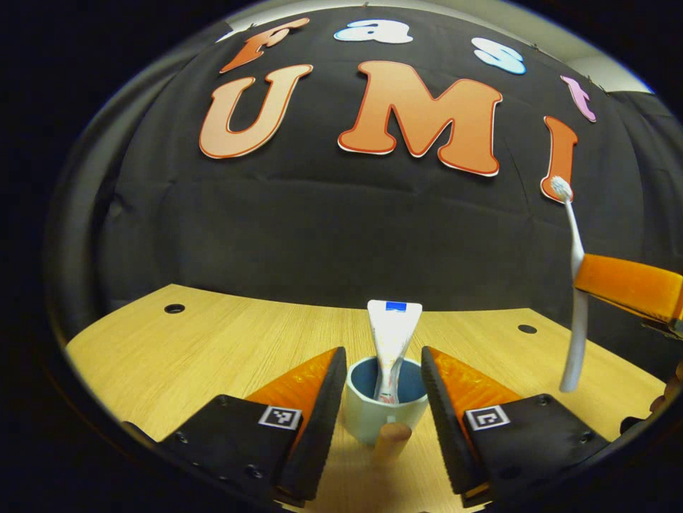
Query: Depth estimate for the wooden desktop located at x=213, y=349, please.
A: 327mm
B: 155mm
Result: A
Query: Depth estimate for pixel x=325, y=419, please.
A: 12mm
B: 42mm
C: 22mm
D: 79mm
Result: D
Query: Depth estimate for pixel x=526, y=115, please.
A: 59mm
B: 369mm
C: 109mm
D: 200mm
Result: B
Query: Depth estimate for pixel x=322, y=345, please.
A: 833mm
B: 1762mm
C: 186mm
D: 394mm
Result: D
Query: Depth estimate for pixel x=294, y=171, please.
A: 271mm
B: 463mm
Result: B
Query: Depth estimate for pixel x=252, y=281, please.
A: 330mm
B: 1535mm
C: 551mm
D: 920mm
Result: C
